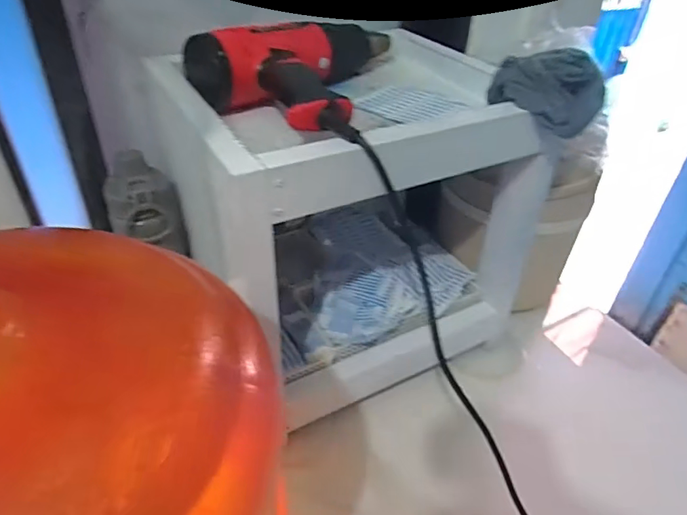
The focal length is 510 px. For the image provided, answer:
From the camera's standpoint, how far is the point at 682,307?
1.702 m

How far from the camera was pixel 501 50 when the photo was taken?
2.428ft

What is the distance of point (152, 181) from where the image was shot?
552 mm

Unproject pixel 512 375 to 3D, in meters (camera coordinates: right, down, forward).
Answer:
(0.234, 0.163, 0.705)

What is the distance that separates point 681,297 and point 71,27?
73.81 inches

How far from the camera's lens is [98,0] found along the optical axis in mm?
539

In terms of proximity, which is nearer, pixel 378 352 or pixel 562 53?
pixel 562 53

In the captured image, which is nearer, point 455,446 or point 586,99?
point 586,99

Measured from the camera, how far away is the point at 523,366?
714 millimetres

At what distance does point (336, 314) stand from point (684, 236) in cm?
154.3

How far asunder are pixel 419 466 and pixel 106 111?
543mm

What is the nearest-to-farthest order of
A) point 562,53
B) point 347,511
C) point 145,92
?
point 562,53, point 347,511, point 145,92

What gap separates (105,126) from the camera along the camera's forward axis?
59.1 centimetres

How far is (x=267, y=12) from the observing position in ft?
2.093

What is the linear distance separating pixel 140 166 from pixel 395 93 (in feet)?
0.993

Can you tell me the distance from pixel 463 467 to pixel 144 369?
0.456 m

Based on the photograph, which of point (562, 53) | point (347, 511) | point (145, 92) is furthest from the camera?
point (145, 92)

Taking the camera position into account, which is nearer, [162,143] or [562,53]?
[562,53]

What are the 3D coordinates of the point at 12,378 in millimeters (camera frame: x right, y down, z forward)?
(-118, 43, 183)

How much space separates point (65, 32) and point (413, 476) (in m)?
0.599

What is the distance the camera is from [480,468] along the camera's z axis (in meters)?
0.562

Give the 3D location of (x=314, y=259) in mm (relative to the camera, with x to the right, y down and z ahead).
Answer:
(-40, 3, 721)

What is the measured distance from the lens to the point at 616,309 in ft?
6.693
